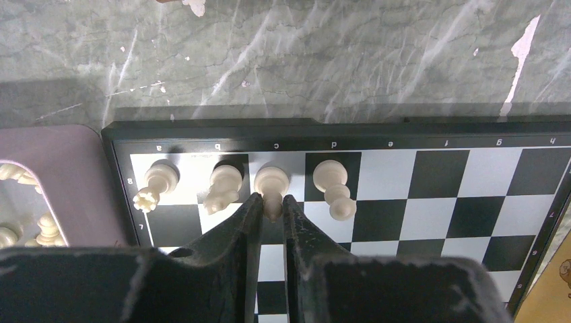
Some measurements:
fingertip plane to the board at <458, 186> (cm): 2.0
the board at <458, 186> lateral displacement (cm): right by 11.1
